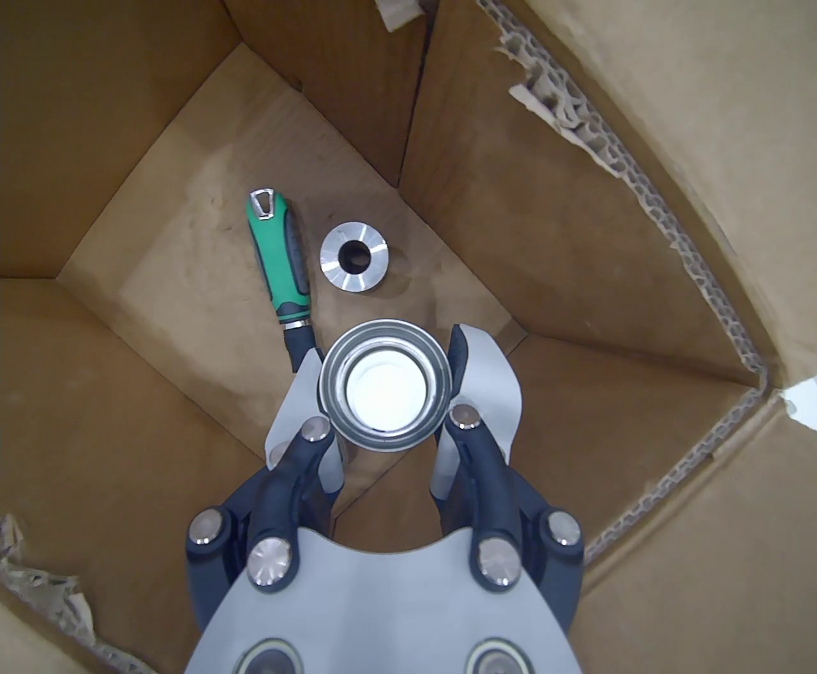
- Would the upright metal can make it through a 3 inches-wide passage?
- Yes.
